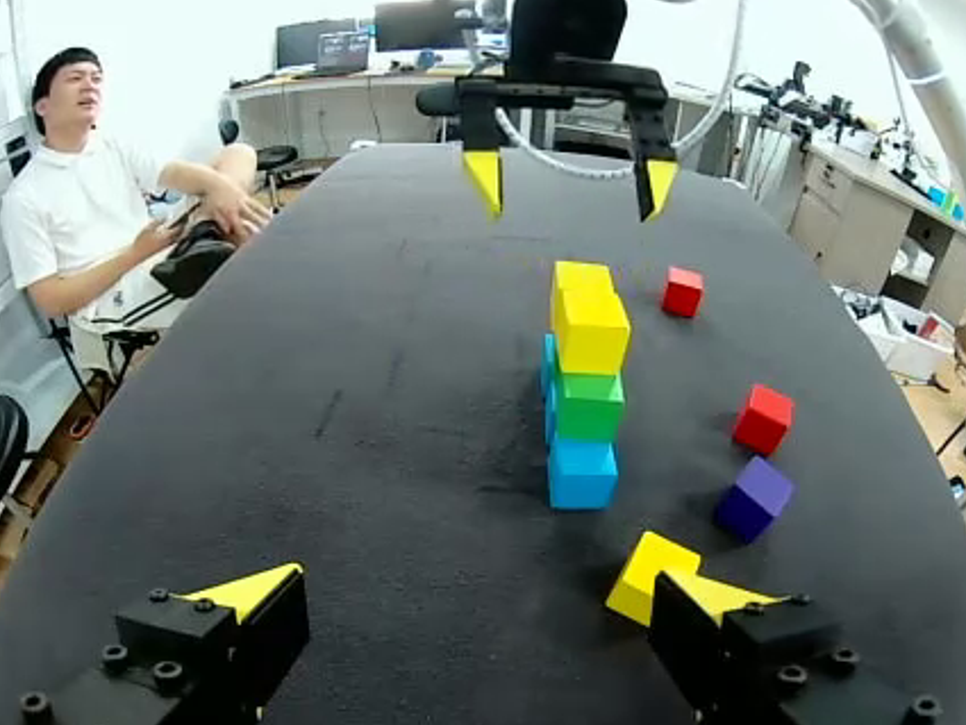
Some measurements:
the green cube near 587,398 breadth (centimetres):
3.2
shallower of the outer yellow cube near 653,553 and the red cube near 764,421:
outer yellow cube
the centred yellow cube near 594,330 observed depth (centimetres):
21.9
